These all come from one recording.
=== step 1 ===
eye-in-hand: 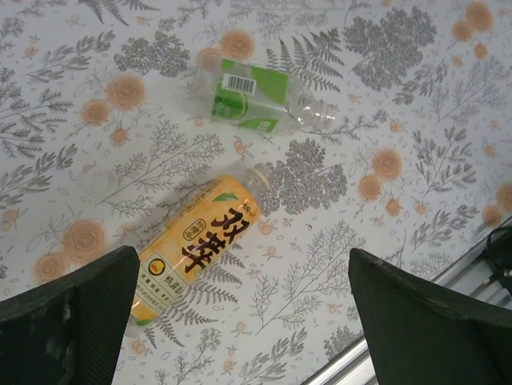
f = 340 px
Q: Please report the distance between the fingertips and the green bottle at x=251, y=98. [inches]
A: 9.5 inches.
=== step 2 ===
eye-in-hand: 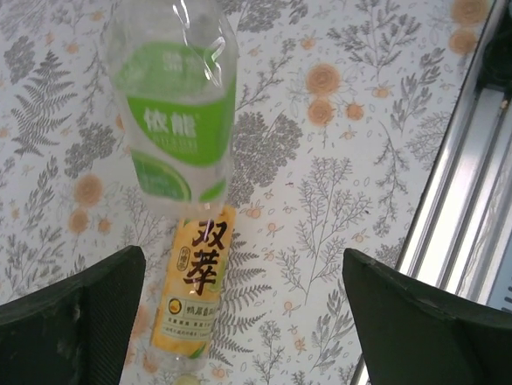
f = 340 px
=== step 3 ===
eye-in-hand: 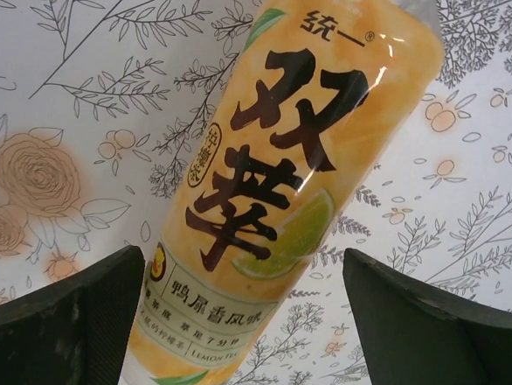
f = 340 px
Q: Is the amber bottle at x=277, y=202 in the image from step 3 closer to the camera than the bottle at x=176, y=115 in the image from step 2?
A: Yes.
